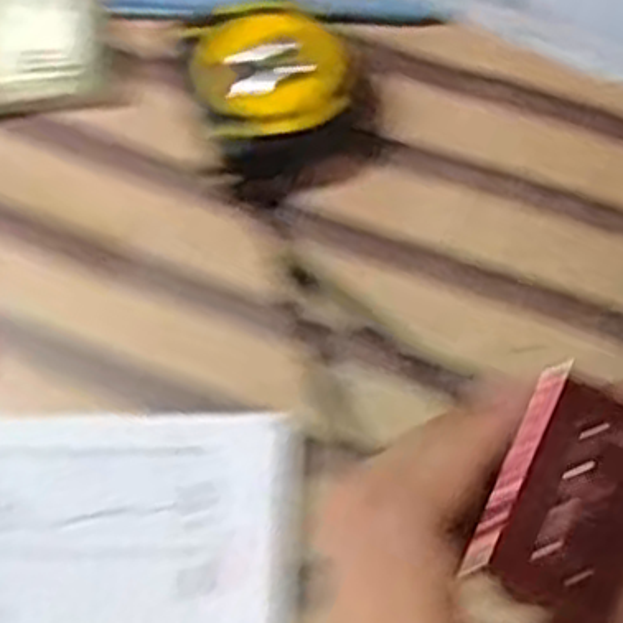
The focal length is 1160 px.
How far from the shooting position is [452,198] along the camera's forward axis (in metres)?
0.450

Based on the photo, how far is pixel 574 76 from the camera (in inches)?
18.26

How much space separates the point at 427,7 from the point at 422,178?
79 mm

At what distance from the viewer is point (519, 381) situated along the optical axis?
421mm

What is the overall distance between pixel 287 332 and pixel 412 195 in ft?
0.239

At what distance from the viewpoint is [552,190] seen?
0.447m

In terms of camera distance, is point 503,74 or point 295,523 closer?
point 295,523

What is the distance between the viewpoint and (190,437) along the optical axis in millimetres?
411

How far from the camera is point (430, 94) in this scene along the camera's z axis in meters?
0.466

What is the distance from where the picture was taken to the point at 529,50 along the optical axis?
47.0cm

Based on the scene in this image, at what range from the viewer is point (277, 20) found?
443mm

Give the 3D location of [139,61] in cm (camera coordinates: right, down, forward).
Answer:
(-7.0, -10.3, 47.7)

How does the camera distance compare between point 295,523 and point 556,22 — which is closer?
point 295,523

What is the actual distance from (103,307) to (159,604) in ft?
0.366

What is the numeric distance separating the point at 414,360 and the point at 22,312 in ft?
0.476

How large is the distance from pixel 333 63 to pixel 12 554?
0.205 metres

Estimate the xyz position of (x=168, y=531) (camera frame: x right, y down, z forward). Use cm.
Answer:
(-4.5, 7.0, 39.8)

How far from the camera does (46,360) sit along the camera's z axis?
0.437 meters

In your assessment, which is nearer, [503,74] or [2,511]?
[2,511]

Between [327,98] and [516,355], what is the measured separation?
0.119m

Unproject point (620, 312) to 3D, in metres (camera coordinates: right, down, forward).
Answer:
(0.115, 0.001, 0.425)
